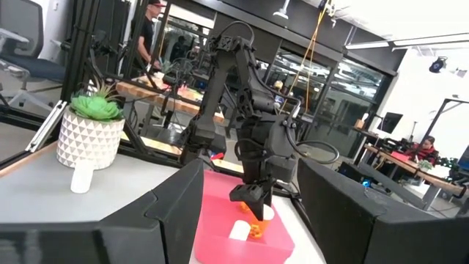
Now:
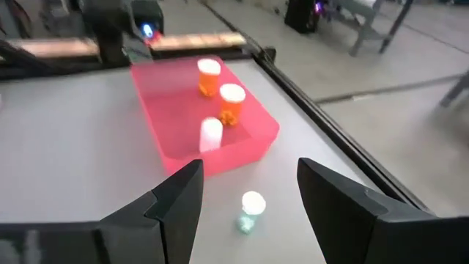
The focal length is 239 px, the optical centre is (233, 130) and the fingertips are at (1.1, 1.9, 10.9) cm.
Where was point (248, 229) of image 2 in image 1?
out of view
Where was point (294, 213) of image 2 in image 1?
out of view
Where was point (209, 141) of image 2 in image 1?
[237, 232]
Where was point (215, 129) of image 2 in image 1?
[244, 228]
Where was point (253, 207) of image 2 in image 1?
out of view
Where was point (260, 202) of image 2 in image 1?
out of view
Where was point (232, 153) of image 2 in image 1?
[252, 250]
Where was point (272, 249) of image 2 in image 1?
out of view
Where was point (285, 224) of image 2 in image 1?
out of view
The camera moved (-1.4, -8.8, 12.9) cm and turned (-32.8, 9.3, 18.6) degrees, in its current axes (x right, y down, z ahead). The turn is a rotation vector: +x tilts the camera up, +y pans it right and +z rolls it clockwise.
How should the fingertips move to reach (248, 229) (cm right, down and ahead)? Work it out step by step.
Same point in image 1: out of view, so can't triangulate
Estimated depth ≈ 30.9 cm
Right of the camera ≈ 2.0 cm
Down from the camera ≈ 13.0 cm
From the fingertips = (right, down, depth) - fingertips = (2.0, 13.0, 30.9) - (1.1, 1.9, 10.9) = (0.9, 11.1, 20.0) cm
Between the fingers? no
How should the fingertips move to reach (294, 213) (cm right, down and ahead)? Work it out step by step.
Same point in image 1: out of view, so can't triangulate
Estimated depth ≈ 33.6 cm
Right of the camera ≈ 8.6 cm
Down from the camera ≈ 11.9 cm
From the fingertips = (right, down, depth) - fingertips = (8.6, 11.9, 33.6) - (1.1, 1.9, 10.9) = (7.5, 10.0, 22.7) cm
Between the fingers? no
